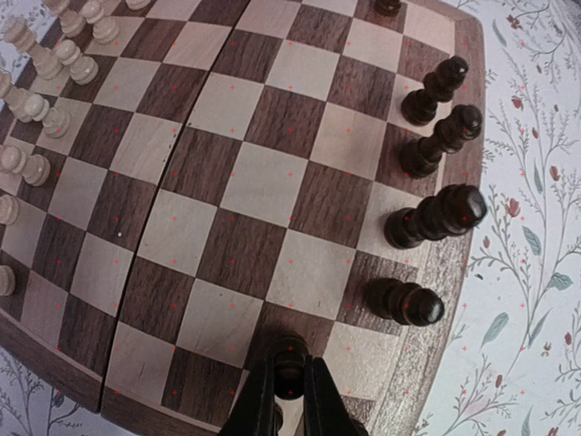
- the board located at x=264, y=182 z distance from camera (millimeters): 128
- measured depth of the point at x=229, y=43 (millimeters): 140
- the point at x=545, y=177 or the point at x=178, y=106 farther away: point at x=545, y=177
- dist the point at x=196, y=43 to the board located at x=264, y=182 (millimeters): 85
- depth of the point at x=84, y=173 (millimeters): 127
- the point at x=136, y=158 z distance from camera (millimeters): 128
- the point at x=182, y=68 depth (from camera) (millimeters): 137
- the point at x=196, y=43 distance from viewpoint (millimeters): 140
